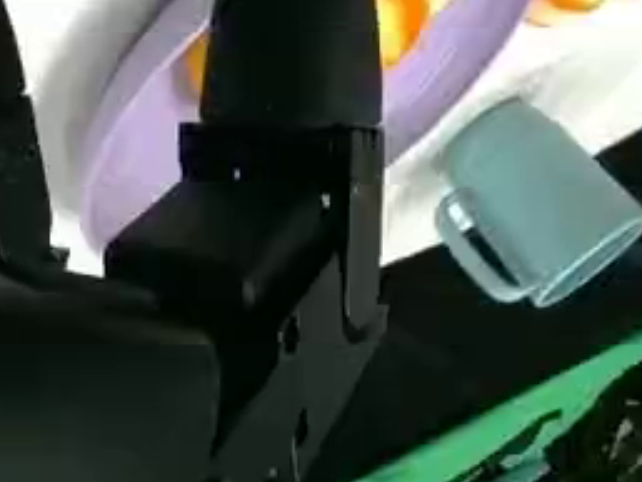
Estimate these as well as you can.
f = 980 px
Reading the photo right to left like a line of Arabic text, do you come to the plate at (465,41) before or after the photo's centre? Return JSON.
Answer:
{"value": "before"}
If the mug swapped spots with whatever lies at the centre of the frame, would the centre item head right or left? Return JSON.
Answer:
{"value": "right"}
